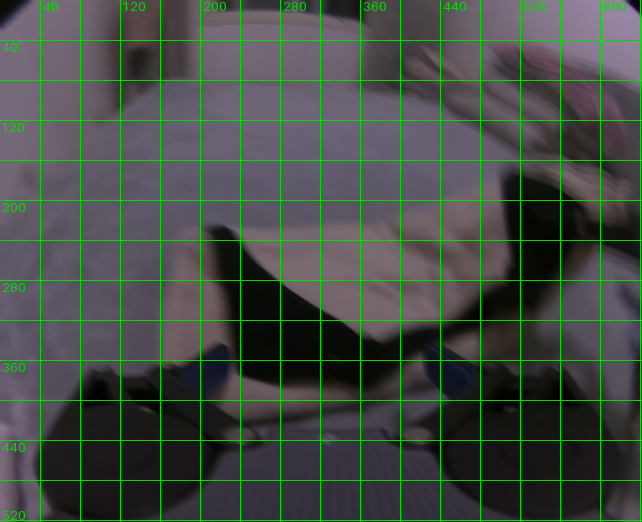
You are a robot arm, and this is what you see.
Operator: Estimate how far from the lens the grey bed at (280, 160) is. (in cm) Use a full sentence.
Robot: The grey bed at (280, 160) is at a depth of 42.9 cm.
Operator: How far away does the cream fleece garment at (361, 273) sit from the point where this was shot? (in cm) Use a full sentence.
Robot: Measured from the camera, the cream fleece garment at (361, 273) is 23.6 cm away.
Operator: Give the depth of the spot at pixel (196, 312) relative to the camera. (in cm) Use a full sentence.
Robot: Along the camera's viewing axis, the spot at pixel (196, 312) is 19.7 cm out.
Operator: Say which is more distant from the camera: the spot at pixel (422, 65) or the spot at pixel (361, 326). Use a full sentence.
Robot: Of the spot at pixel (422, 65) and the spot at pixel (361, 326), the more distant from the viewpoint is the spot at pixel (422, 65).
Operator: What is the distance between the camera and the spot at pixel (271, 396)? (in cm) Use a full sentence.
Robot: The distance between the lens and the spot at pixel (271, 396) is 16.7 cm.
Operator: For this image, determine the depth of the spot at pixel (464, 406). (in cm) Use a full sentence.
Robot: The distance from the camera to the spot at pixel (464, 406) comes out to 7.0 cm.
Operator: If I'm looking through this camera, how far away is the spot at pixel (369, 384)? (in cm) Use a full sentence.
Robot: The spot at pixel (369, 384) has a depth from the camera of 17.8 cm.
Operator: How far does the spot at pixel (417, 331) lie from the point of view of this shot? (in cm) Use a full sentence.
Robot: The estimated depth of the spot at pixel (417, 331) from the camera is 20.2 cm.
